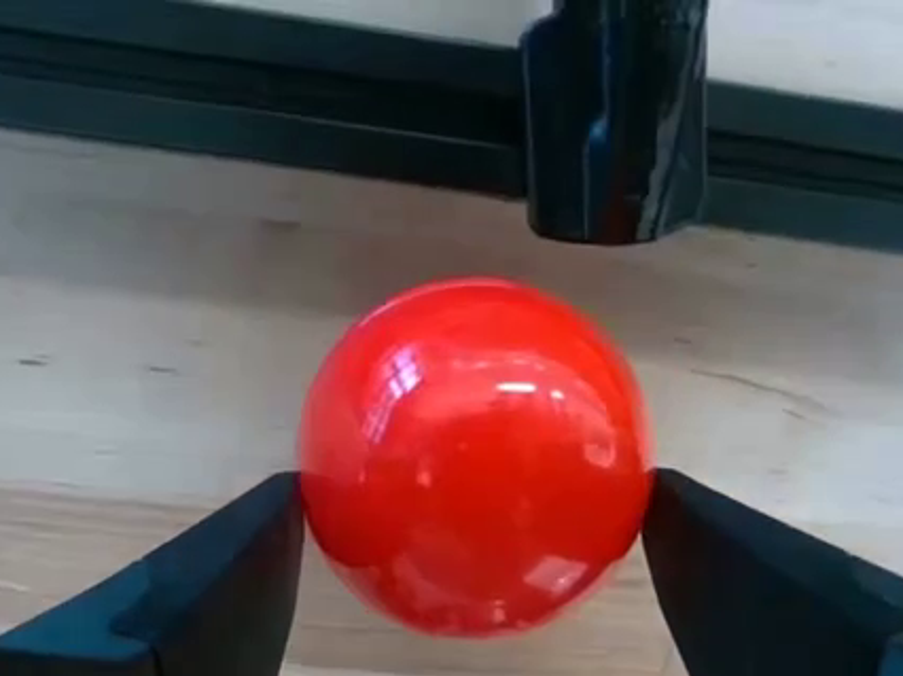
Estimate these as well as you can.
Find the distance between the glossy red ball at x=475, y=454 and the camera.
=> ~9.1 centimeters
is the glossy red ball at x=475, y=454 thinner than 3 centimeters across
=> No
Camera-to-black frame rail at x=255, y=107 range?
=> ~9.5 centimeters
What is the direct line distance between the glossy red ball at x=475, y=454 and the black frame rail at x=255, y=107?
=> ~5.7 centimeters
